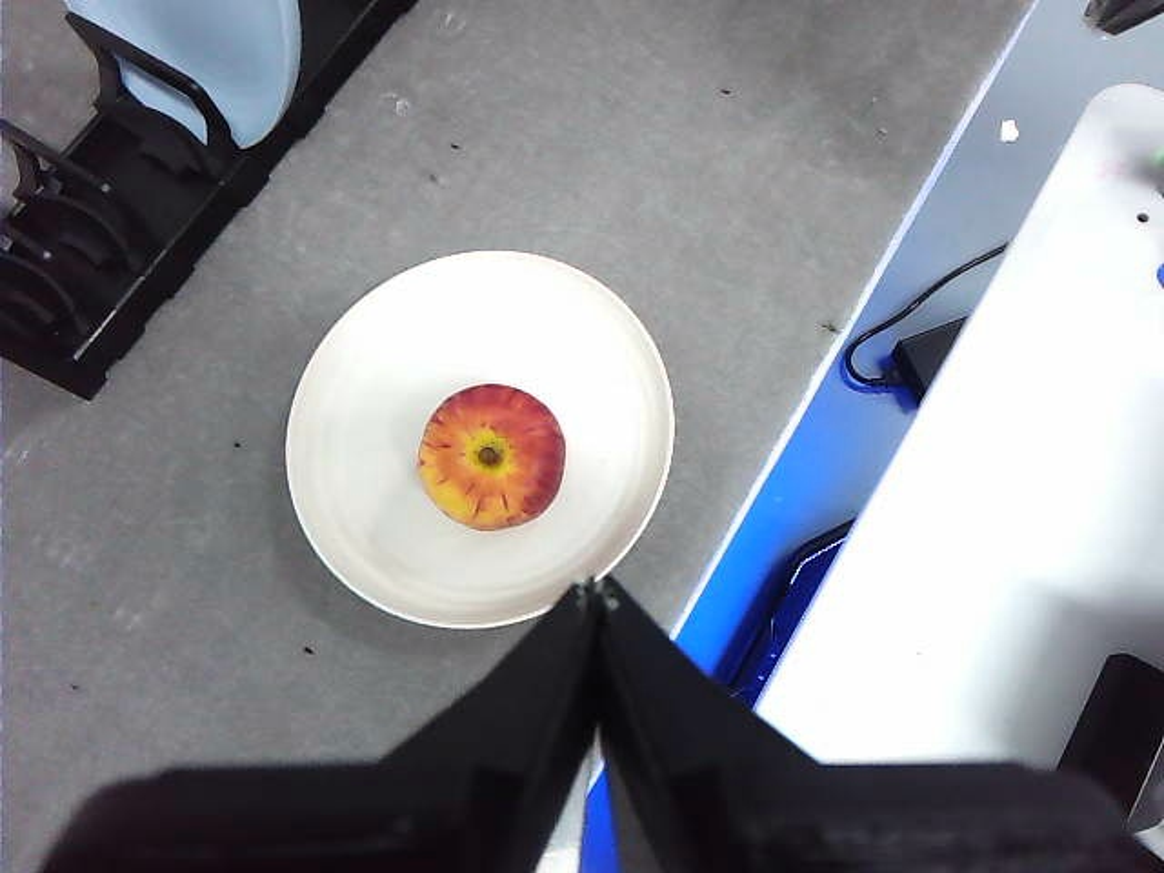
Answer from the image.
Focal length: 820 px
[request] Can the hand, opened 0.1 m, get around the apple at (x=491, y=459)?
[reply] Yes
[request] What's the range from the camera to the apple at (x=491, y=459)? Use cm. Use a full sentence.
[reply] In this image, the depth of the apple at (x=491, y=459) is roughly 41 cm.
